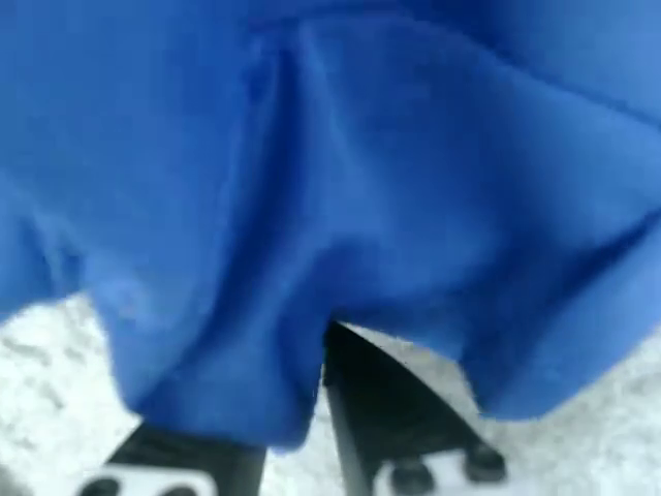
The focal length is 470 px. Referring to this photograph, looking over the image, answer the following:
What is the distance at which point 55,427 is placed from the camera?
5.48 inches

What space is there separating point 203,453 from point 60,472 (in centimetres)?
9.7

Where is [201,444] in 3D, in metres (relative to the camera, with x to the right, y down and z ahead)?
(-0.024, 0.036, 0.087)

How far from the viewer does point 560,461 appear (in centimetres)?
15.7

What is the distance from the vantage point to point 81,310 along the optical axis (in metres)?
0.118

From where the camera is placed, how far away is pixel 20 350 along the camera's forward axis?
12.4 cm

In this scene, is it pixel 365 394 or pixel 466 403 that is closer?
pixel 365 394

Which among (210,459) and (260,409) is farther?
(260,409)

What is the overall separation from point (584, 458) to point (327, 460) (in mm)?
86

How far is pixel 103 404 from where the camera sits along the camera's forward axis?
0.135 m

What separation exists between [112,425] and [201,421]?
59 mm

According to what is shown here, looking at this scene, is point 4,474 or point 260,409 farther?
point 4,474

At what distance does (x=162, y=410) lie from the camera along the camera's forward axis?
0.098 meters

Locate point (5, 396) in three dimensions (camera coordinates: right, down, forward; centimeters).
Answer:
(-9.2, 4.2, 13.2)

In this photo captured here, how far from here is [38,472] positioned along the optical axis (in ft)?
0.488

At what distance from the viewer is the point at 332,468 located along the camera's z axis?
0.504 feet

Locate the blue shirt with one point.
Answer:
(392,166)

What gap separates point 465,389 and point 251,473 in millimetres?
74
